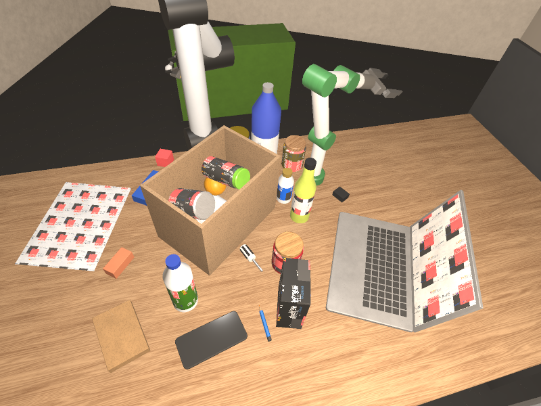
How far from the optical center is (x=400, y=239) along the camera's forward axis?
100.0 cm

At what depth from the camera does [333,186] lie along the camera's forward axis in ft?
3.732

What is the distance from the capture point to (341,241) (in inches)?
38.75

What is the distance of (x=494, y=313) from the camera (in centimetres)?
88.3

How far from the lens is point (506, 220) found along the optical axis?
1.087 metres

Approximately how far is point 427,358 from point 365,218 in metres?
0.411

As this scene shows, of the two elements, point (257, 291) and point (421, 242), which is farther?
point (421, 242)

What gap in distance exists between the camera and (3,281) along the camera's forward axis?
2.818 ft

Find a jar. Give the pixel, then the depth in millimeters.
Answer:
[225,172], 881 millimeters

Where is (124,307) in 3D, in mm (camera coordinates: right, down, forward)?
(-351, 252, 812)

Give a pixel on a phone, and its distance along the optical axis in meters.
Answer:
(210, 340), 0.790 meters

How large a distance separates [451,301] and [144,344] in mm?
696

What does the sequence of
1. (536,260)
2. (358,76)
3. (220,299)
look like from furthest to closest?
(536,260), (358,76), (220,299)

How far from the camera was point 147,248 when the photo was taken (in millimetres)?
943

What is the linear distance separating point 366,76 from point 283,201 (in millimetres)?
450

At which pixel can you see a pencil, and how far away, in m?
[264, 324], 0.820 m

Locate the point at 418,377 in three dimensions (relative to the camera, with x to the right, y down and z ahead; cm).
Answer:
(33.9, 40.1, 77.3)

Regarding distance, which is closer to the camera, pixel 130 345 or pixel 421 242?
pixel 130 345

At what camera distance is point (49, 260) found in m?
0.903

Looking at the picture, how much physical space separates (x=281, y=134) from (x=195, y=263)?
197.9 cm
